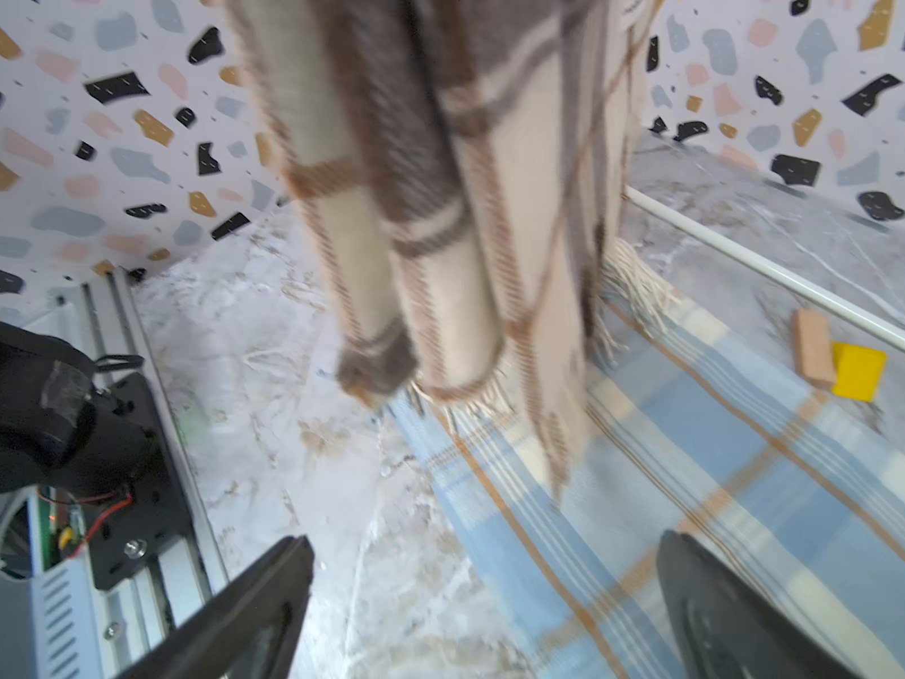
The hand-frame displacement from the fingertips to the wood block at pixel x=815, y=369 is 0.283 m right, 0.084 m down and 0.226 m forward.
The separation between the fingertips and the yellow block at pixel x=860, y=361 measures 0.392 m.
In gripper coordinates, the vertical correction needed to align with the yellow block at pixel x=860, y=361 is 0.075 m down.
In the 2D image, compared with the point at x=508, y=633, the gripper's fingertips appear higher.
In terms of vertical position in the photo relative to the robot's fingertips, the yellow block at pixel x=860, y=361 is further up.
